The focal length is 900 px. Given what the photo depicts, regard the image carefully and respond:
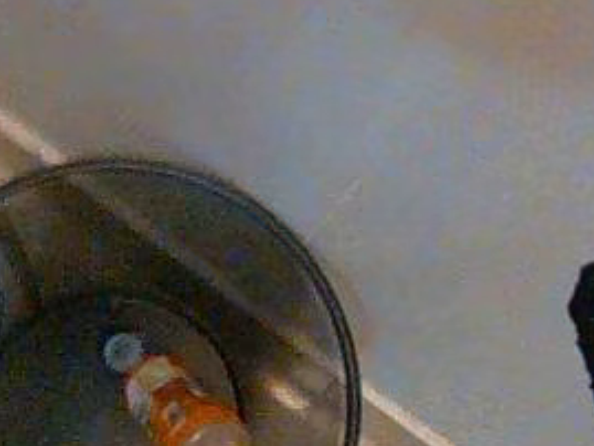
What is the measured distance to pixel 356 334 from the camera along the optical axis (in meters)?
0.533

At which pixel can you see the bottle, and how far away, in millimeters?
(182, 427), 582 millimeters

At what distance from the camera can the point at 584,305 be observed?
0.340 feet

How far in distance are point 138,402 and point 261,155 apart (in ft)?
0.989

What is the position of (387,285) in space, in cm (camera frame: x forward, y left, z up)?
(44.2, -4.4, -3.1)

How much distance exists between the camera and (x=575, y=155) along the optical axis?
275 millimetres

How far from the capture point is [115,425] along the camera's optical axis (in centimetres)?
66.4

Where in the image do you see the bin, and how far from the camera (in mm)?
[334, 347], 483 mm

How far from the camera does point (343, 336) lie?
0.471m

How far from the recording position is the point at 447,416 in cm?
56.6

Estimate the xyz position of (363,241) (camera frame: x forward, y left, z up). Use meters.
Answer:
(0.417, -0.030, -0.009)

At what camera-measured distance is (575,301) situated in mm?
106

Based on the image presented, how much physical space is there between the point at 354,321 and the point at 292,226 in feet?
0.302

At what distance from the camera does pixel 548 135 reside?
27.5cm
